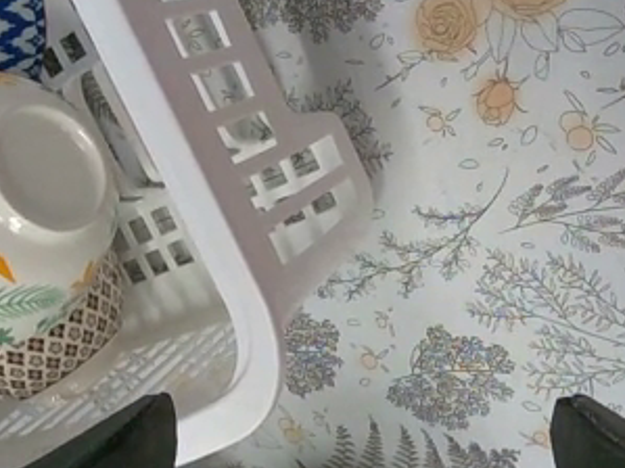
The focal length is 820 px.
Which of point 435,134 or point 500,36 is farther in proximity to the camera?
point 435,134

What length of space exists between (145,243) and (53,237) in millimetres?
133

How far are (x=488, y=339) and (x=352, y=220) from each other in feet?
0.304

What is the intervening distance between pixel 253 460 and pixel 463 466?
0.142m

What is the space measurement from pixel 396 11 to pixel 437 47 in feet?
0.079

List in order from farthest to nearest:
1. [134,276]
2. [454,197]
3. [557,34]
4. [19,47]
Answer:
[134,276] → [19,47] → [454,197] → [557,34]

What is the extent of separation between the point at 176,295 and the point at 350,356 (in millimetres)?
107

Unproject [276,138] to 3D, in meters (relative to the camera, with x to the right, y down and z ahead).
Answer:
(-0.013, -0.037, 0.323)

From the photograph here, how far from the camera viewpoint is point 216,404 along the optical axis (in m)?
0.282

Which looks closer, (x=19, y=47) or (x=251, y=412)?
(x=251, y=412)

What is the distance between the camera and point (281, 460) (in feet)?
1.617

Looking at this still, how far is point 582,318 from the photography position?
36.2cm

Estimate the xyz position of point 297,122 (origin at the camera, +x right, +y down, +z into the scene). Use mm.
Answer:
(-5, -45, 339)

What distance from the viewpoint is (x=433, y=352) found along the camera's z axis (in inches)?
16.10

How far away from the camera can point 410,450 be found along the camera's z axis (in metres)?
0.439

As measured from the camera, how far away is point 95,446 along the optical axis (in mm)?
112

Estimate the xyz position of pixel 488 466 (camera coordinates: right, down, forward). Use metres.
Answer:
(0.092, 0.122, 0.417)

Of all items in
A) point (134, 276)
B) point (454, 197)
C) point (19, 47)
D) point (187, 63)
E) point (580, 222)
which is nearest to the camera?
point (187, 63)

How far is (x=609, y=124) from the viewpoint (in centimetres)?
32.8

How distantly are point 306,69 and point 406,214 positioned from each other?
0.270 feet

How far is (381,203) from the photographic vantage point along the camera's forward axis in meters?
0.394

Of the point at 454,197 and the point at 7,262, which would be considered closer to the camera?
the point at 7,262

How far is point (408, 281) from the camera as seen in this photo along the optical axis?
0.402 m
